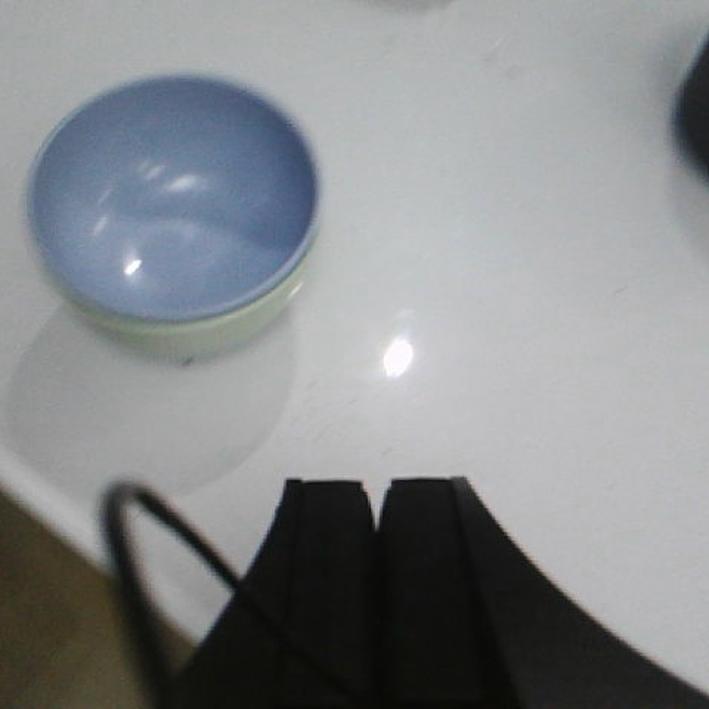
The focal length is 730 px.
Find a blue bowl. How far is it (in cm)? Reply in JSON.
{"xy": [172, 198], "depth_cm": 39.6}
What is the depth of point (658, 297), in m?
0.416
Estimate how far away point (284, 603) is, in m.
0.084
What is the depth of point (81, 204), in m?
0.367
